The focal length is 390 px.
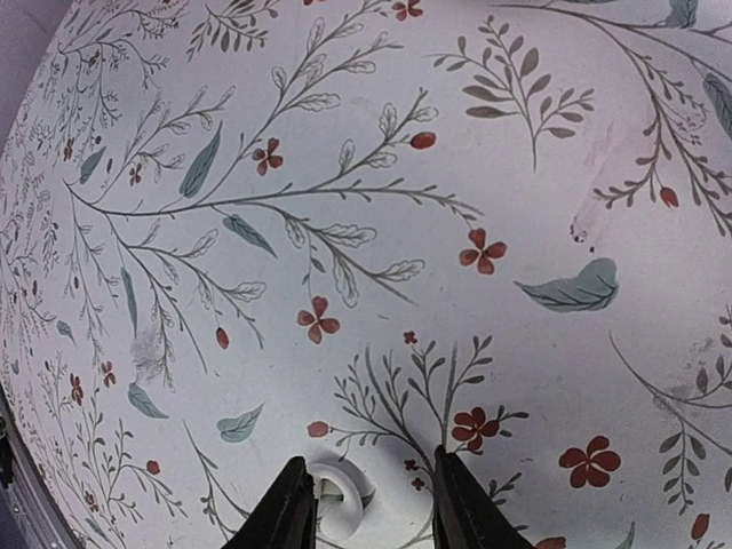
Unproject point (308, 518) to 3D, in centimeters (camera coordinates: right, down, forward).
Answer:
(-1.6, 6.6, 9.0)

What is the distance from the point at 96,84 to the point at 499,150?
0.875 ft

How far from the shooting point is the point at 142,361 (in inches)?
6.12

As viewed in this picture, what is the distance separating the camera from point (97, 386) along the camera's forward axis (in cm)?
17.1

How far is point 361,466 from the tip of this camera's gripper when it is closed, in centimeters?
2.1

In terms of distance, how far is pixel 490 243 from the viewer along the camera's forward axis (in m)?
0.10

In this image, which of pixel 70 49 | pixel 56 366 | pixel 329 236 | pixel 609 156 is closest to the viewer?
pixel 609 156

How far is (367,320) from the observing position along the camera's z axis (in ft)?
0.38

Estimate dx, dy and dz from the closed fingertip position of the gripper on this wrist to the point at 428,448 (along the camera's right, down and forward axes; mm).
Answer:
(16, -1, 12)

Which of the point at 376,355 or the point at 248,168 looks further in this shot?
the point at 248,168

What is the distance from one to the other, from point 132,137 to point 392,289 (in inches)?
6.52

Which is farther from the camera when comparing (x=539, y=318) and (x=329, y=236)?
(x=329, y=236)

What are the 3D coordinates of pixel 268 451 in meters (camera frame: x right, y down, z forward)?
(-0.035, 0.063, 0.126)

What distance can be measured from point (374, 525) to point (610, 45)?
172 millimetres

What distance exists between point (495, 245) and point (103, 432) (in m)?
0.21

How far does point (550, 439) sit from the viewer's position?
9.2 centimetres

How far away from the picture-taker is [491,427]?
99 mm

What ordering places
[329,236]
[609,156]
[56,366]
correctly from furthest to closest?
[56,366] > [329,236] > [609,156]

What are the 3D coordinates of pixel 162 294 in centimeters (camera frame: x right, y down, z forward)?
(-8.8, 1.0, 15.2)

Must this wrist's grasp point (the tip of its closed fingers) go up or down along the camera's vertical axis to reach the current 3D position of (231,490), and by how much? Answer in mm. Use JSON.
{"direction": "down", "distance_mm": 34}

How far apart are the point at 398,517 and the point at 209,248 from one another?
0.385 ft

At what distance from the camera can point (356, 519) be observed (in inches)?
4.37

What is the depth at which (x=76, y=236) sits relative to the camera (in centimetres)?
19.1

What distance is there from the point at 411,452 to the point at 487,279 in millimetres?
55

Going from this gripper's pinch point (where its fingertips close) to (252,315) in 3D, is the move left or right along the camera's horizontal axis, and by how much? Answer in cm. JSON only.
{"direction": "left", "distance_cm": 4.2}

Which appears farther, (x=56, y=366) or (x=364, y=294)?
(x=56, y=366)

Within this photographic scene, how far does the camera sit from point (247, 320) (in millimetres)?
133
